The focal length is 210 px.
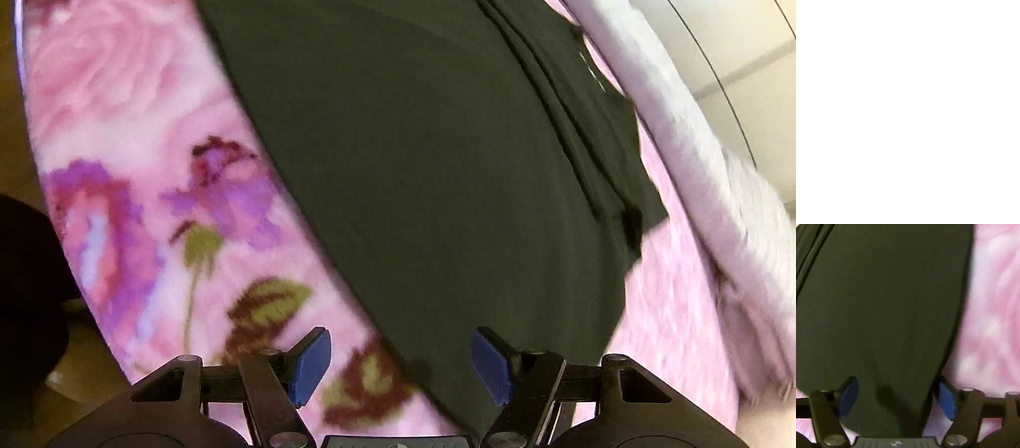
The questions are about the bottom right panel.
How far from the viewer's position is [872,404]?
0.171 meters

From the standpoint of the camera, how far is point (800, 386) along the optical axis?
0.249 meters

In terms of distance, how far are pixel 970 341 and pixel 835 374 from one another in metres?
0.145

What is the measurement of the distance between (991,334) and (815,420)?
0.384 ft

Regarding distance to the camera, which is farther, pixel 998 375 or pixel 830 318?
pixel 830 318

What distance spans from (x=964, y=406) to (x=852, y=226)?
1.016 ft

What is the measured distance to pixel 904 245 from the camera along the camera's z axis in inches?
8.17

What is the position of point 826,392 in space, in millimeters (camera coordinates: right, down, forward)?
(-44, 31, 101)

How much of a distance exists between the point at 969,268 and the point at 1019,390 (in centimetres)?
10.3

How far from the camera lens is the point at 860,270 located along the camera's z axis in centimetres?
23.5

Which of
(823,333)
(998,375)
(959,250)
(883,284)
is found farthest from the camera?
(823,333)

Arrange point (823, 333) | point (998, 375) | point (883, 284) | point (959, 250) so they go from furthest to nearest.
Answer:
point (823, 333) → point (883, 284) → point (959, 250) → point (998, 375)

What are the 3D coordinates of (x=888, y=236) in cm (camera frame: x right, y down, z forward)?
(-2.3, -12.2, 22.7)

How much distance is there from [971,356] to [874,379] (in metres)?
0.087

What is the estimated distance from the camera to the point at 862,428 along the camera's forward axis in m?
0.169

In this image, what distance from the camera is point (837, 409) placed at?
9.4cm

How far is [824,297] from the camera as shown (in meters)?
0.272

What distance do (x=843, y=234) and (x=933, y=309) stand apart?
234mm

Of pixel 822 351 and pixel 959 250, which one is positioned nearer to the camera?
pixel 959 250

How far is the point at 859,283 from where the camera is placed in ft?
0.744

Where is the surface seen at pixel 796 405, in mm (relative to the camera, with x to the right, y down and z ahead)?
(-54, 34, 85)

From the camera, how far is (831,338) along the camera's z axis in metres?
0.228
